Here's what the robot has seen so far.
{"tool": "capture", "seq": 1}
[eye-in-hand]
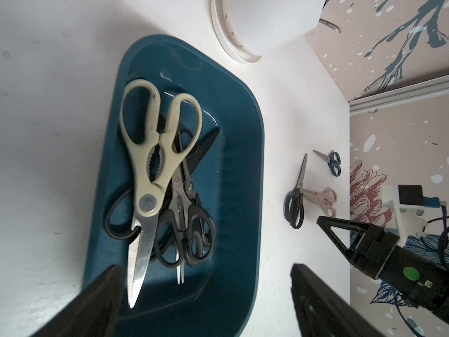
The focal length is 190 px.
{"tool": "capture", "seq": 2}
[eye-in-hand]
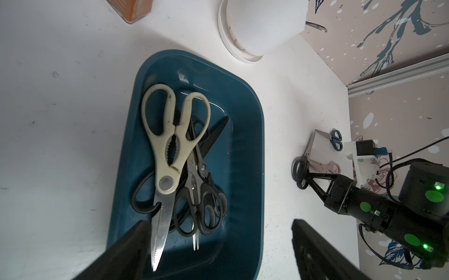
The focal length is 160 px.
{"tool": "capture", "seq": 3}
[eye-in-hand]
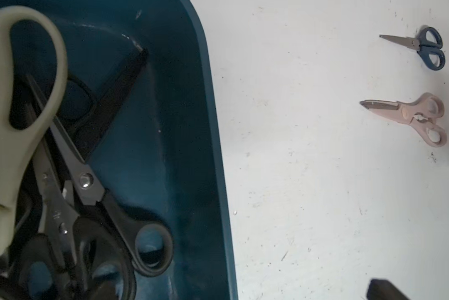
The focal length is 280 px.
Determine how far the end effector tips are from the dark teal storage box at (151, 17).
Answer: 15.8 centimetres
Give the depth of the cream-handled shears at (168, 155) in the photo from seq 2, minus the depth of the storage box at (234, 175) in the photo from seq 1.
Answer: -4.6 centimetres
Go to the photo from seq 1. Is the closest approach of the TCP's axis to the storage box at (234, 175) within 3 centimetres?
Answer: no
